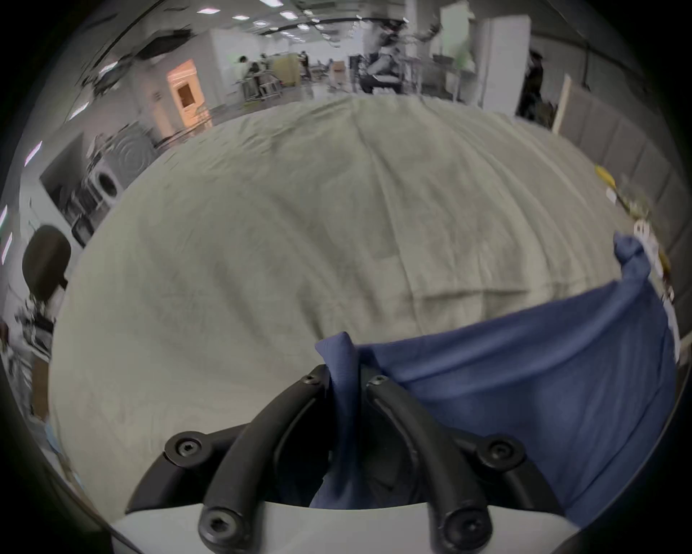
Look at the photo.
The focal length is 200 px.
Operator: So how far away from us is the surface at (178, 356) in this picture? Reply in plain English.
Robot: It's roughly 0.112m from the lens.
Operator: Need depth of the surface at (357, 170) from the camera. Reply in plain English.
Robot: 0.205m, roughly.
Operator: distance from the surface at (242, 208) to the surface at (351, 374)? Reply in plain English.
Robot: It comes to 0.196m.
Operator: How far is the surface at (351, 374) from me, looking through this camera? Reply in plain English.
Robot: I'd estimate 0.089m.
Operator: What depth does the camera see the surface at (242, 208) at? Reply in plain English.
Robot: Roughly 0.194m from the viewpoint.
